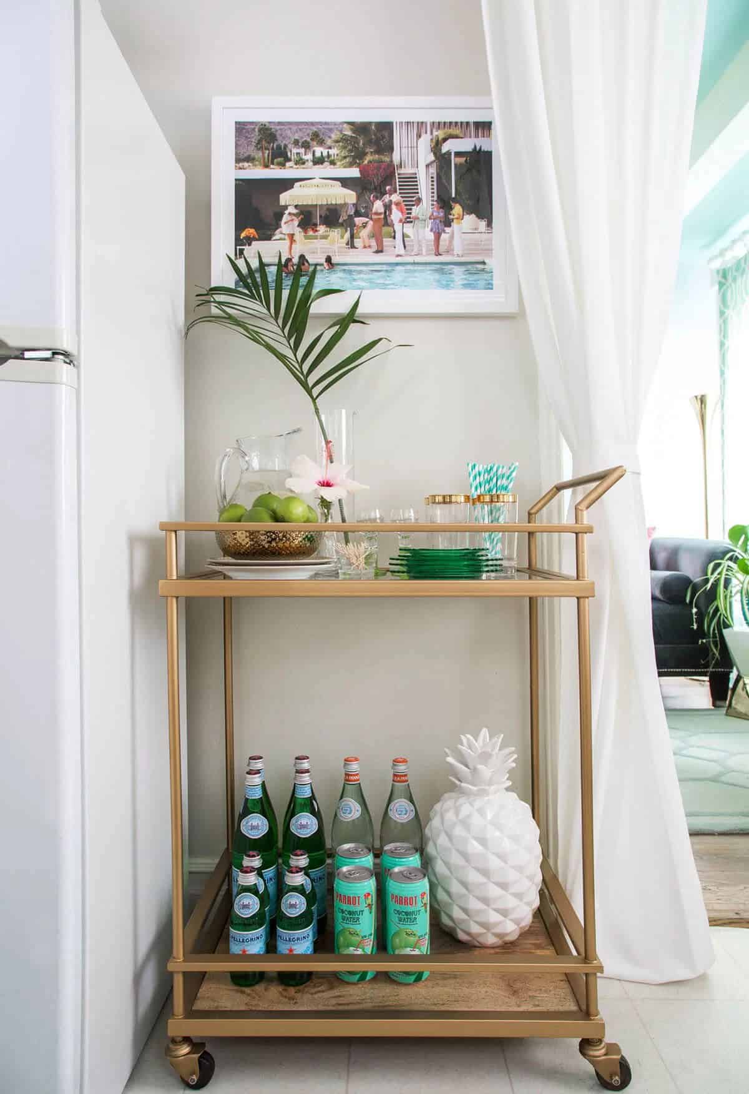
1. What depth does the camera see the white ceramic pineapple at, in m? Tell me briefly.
That's 1.31 m.
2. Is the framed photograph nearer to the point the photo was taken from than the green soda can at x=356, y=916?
No.
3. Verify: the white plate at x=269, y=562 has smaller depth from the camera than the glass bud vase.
Yes.
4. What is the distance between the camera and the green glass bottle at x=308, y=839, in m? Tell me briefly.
It's roughly 1.41 m from the lens.
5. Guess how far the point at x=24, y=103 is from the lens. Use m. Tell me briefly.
It's 1.04 m away.
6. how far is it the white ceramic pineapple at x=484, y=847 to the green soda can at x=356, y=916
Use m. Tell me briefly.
Somewhere around 0.21 m.
